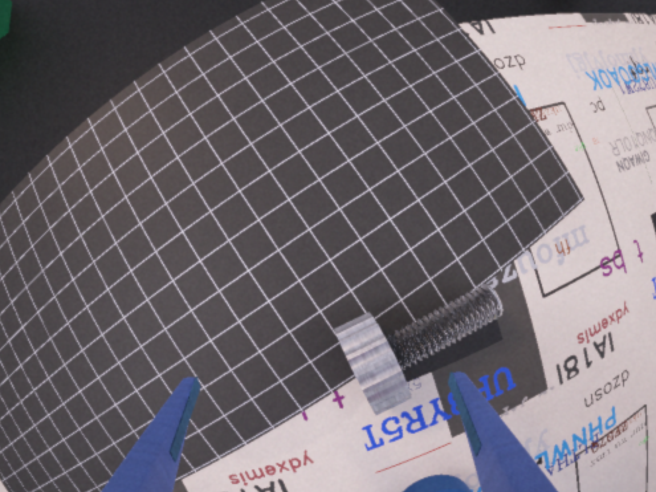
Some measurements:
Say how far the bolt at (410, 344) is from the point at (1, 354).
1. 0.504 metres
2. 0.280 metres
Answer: 2. 0.280 metres
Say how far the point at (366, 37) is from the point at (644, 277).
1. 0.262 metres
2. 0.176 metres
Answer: 1. 0.262 metres
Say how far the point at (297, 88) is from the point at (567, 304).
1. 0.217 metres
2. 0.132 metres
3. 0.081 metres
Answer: 1. 0.217 metres
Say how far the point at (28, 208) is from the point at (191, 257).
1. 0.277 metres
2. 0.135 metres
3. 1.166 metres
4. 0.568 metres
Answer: 2. 0.135 metres
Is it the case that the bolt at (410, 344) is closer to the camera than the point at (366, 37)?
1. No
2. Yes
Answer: 2. Yes
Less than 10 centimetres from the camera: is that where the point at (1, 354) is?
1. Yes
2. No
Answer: 2. No
